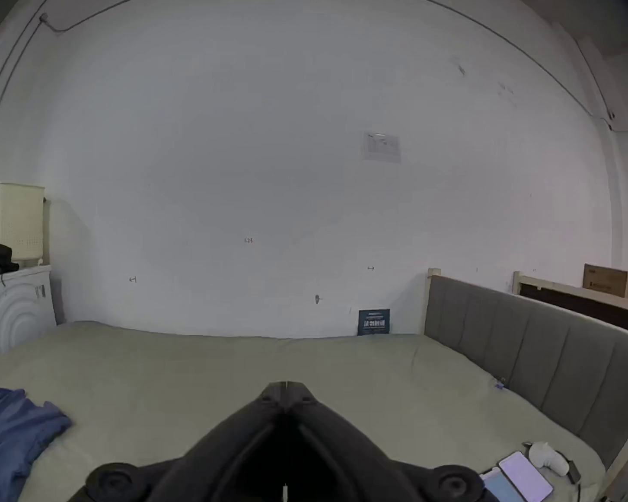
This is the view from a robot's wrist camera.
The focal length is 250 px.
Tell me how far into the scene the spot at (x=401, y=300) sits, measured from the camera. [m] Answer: The spot at (x=401, y=300) sits about 1.249 m away.
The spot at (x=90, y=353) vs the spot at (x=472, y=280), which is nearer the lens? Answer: The spot at (x=90, y=353), I think.
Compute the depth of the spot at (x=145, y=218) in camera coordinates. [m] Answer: About 1.048 m from the camera.
